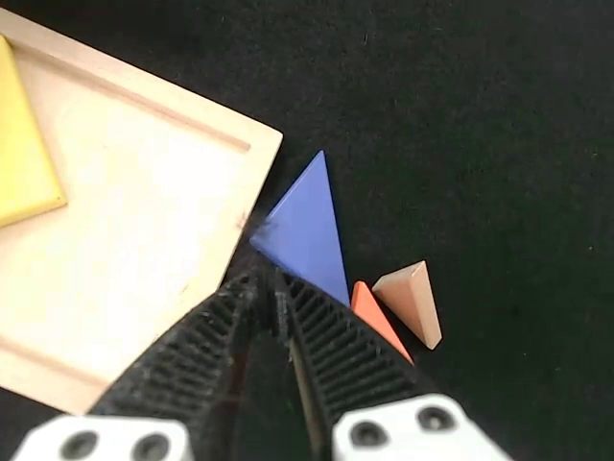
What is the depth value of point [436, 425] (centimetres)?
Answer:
7.8 centimetres
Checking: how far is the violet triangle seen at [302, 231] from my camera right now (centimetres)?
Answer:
16.7 centimetres
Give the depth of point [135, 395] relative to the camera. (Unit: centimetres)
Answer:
8.5 centimetres
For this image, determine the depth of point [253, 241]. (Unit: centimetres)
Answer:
16.4 centimetres
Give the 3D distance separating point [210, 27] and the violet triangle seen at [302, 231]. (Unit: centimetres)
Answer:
9.9 centimetres
